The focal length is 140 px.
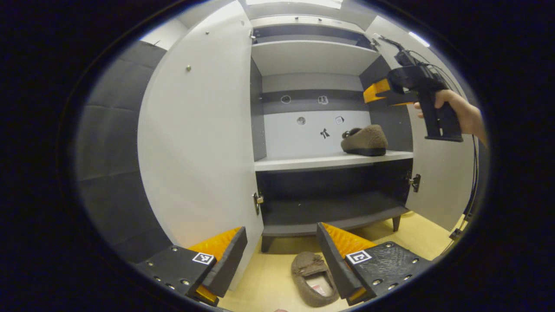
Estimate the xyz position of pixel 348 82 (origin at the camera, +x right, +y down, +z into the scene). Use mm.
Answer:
(370, -443, 552)

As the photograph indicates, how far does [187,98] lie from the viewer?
0.11m

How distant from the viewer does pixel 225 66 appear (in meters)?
0.19

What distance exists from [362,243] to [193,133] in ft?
0.67

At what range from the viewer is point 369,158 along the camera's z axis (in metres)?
0.30

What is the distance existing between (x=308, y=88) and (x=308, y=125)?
0.707 ft

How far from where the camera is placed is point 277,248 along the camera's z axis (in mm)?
385

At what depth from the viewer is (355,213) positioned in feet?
1.22

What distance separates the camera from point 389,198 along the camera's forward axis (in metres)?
0.40

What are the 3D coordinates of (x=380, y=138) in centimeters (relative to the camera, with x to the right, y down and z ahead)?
(26.4, -5.7, 28.0)

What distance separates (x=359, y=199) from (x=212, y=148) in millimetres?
546

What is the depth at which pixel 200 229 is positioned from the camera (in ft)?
0.39

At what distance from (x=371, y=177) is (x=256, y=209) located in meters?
0.58

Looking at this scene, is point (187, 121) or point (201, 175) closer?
point (187, 121)

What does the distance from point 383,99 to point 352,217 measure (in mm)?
538

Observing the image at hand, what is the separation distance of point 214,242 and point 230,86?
0.872 ft

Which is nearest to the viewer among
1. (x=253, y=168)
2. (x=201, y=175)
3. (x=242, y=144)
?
(x=201, y=175)

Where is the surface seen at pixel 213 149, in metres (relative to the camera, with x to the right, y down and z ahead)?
(-0.085, -0.013, 0.170)

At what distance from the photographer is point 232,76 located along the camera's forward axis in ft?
0.71

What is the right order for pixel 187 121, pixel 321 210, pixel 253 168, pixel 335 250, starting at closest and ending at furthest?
pixel 335 250 < pixel 187 121 < pixel 253 168 < pixel 321 210

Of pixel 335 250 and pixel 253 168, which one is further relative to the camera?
pixel 253 168

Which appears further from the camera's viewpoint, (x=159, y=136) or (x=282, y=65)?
(x=282, y=65)

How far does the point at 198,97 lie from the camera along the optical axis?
13.1 cm
